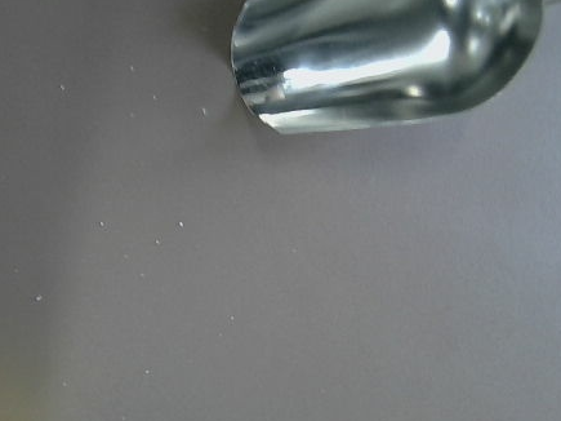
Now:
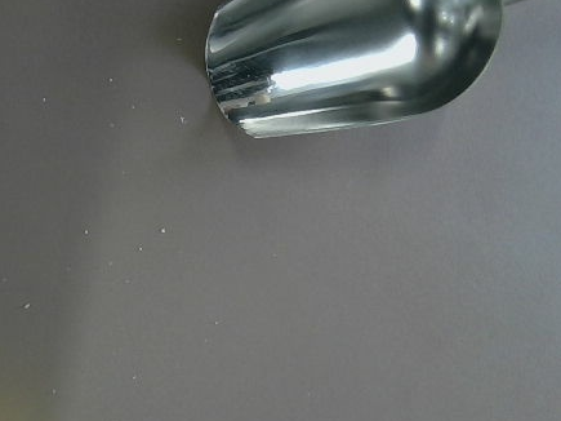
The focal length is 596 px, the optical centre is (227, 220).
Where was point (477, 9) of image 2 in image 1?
[515, 9]
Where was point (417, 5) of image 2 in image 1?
[452, 3]
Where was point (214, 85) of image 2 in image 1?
[239, 77]
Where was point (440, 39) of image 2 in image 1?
[474, 38]
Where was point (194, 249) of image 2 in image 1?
[211, 245]
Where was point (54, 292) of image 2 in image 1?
[67, 285]
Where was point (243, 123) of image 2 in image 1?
[267, 117]
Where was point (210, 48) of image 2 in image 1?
[236, 39]
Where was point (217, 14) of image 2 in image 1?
[246, 5]
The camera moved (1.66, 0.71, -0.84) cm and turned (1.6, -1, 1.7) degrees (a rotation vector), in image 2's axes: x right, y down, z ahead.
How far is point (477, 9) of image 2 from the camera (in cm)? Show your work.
In image 1: (515, 9)
Lens distortion: small
With the camera's turn undone = (515, 9) rotated by (-1.6, 1, -1.7) degrees = (519, 17)
Shift in x = 519 − 477 = 42 px
Pixels from centre = 519 − 227 = 292 px
Depth = (focal length × move right − pixels from centre × move ahead) ÷ shift = (596 × 1.66 − 292 × (-0.84)) ÷ 42 = (989.36 − (-245.28)) ÷ 42 = 1234.64 ÷ 42 = 29.4 cm
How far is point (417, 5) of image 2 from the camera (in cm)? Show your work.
In image 1: (452, 3)
Lens distortion: small
With the camera's turn undone = (452, 3) rotated by (-1.6, 1, -1.7) degrees = (455, 14)
Shift in x = 455 − 417 = 38 px
Pixels from centre = 455 − 227 = 228 px
Depth = (focal length × move right − pixels from centre × move ahead) ÷ shift = (596 × 1.66 − 228 × (-0.84)) ÷ 38 = (989.36 − (-191.52)) ÷ 38 = 1180.88 ÷ 38 = 31.1 cm
